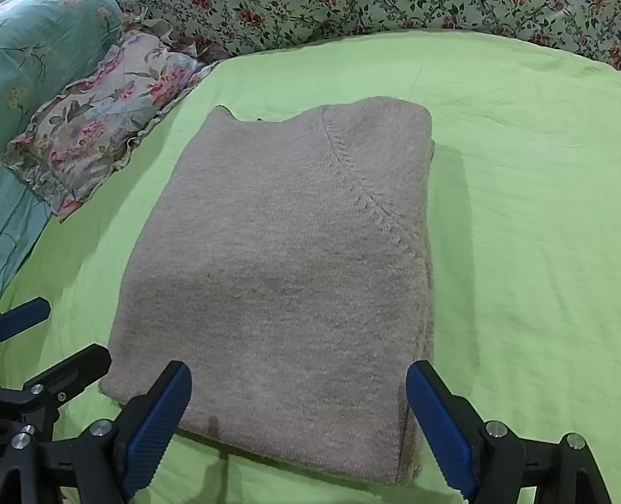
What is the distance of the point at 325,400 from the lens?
0.146m

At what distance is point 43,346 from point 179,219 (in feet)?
0.984

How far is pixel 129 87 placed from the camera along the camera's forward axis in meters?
0.465

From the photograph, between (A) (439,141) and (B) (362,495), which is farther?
(A) (439,141)

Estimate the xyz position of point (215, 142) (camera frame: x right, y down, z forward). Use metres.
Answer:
(-0.086, -0.103, 0.272)

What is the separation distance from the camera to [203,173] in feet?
0.790

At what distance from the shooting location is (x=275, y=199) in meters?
0.206

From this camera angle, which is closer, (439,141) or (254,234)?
(254,234)

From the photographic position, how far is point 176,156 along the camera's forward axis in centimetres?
41.4

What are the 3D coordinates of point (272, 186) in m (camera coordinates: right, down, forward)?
(-0.026, -0.046, 0.215)

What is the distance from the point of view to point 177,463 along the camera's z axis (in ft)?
0.555

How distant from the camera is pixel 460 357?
16.6 cm

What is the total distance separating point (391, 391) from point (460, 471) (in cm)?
7.3

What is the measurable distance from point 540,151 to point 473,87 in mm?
113

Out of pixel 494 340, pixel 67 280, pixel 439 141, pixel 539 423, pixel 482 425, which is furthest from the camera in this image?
pixel 67 280

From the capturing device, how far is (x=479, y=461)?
0.194 feet

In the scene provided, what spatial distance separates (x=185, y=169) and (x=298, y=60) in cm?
30.1
